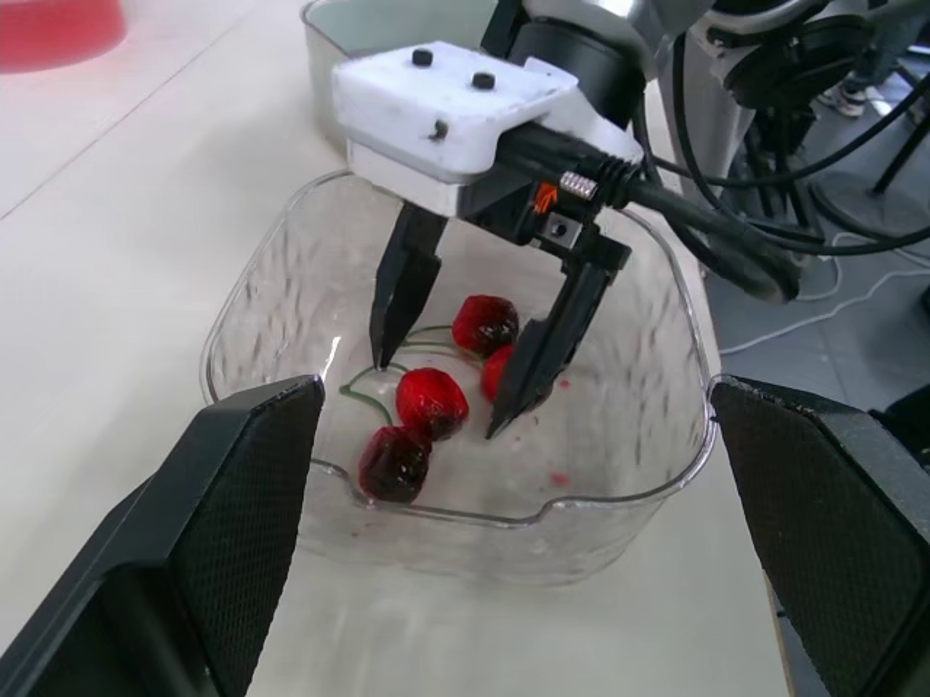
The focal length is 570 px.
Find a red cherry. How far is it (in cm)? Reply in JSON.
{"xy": [430, 400], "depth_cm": 23.1}
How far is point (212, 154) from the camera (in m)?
0.379
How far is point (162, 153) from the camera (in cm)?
37.4
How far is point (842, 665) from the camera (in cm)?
6.6
